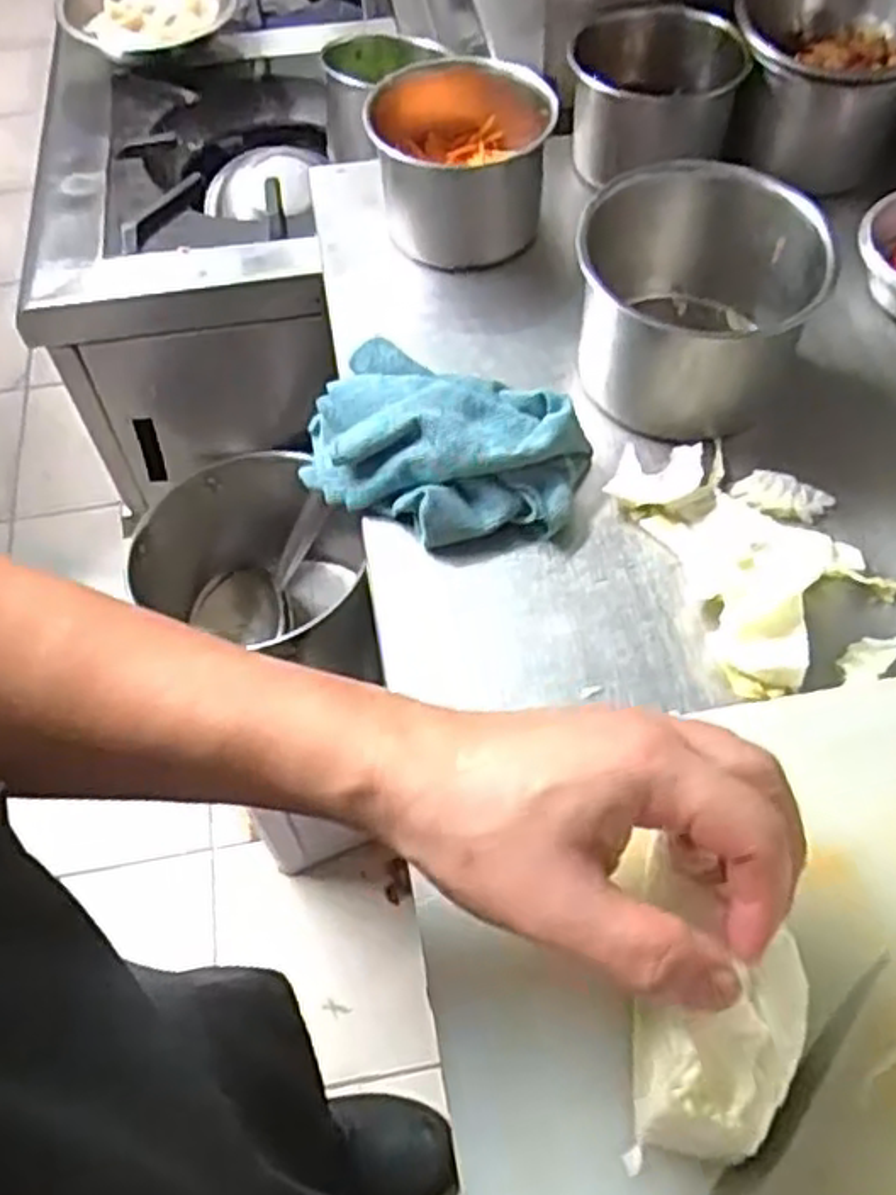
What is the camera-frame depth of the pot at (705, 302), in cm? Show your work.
Opposite edges: (705, 160), (705, 441)
True size across the view: about 16.1 cm
Size in the image = 441 - 160 = 281 px
Focal length: about 990 px
Distance = focal length * true size / size in the image = 990 * 16.1 / 281 = 56.7 cm
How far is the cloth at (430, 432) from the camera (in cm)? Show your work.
Opposite edges: (310, 421), (574, 504)
True size across the view: about 15.2 cm
Size in the image = sqrt((574 - 310)^2 + (504 - 421)^2) = 277 px
Distance = focal length * true size / size in the image = 990 * 15.2 / 277 = 54.3 cm
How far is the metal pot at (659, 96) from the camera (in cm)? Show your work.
Opposite edges: (659, 4), (659, 164)
True size across the view: about 11.0 cm
Size in the image = 164 - 4 = 160 px
Distance = focal length * true size / size in the image = 990 * 11.0 / 160 = 68.1 cm
